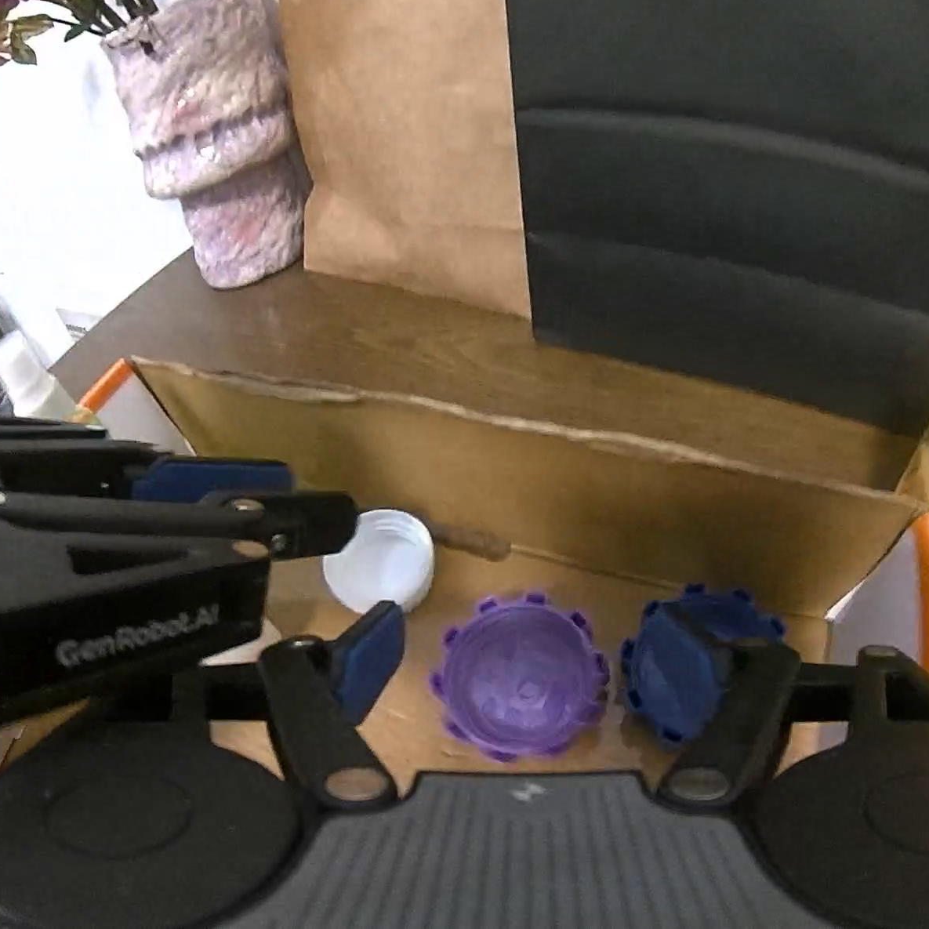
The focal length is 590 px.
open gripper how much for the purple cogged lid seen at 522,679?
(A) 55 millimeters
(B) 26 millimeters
(A) 55 millimeters
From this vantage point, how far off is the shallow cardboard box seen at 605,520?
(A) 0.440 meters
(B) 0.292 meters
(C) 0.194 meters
(C) 0.194 meters
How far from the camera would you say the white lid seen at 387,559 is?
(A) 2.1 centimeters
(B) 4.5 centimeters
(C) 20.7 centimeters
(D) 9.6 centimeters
(C) 20.7 centimeters
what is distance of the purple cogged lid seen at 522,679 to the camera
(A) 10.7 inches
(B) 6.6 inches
(B) 6.6 inches
